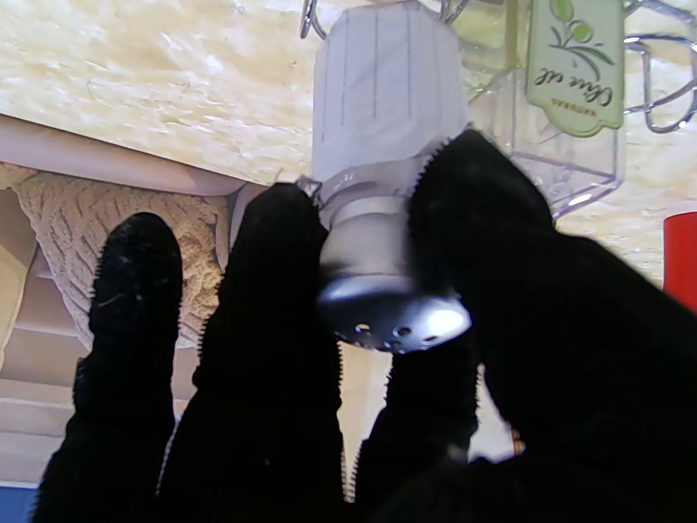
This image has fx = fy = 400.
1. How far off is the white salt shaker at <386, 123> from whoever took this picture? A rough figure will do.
~4 in
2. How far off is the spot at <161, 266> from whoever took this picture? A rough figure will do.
~4 in
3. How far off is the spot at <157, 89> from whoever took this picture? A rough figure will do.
~11 in
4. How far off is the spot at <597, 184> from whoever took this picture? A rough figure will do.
~5 in
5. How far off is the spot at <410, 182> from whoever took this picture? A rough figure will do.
~4 in
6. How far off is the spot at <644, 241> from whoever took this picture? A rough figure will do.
~19 in
